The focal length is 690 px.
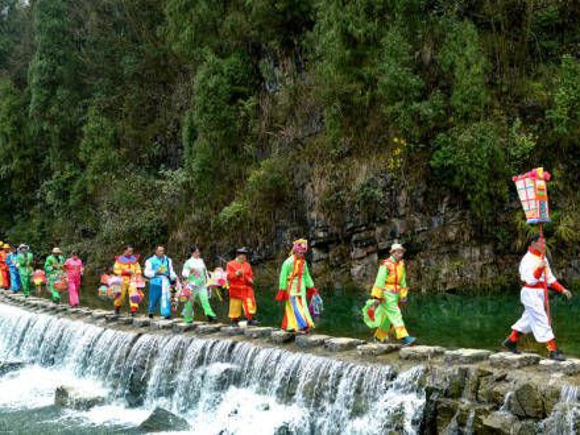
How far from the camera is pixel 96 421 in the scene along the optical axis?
1068 cm

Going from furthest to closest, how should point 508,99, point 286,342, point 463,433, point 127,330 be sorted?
point 508,99 > point 127,330 > point 286,342 > point 463,433

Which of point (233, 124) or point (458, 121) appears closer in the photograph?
point (458, 121)

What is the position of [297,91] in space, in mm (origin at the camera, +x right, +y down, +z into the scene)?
(252, -4342, 23827)

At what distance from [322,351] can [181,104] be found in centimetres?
2242

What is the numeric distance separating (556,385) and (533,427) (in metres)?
0.47

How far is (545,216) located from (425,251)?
1076cm

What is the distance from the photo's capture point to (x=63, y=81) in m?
32.4

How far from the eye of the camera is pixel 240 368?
405 inches

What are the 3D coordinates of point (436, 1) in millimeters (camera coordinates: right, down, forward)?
(4499, -6596, 21115)

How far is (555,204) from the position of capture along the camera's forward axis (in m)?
18.9

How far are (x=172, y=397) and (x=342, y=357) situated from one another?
3566 millimetres

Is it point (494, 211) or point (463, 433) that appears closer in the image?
point (463, 433)

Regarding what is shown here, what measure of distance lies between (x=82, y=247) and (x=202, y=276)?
17.4 meters

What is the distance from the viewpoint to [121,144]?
3156 centimetres

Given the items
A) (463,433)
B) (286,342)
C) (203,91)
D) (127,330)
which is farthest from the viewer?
(203,91)

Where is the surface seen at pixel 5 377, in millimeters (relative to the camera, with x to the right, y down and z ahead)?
(-5929, 3343, 14456)

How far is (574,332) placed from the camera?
39.2 ft

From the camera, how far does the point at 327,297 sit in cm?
1974

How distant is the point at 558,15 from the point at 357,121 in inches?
268

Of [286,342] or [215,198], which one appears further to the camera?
[215,198]

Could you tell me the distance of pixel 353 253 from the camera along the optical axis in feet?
67.4

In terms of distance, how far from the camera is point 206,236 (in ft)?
83.6
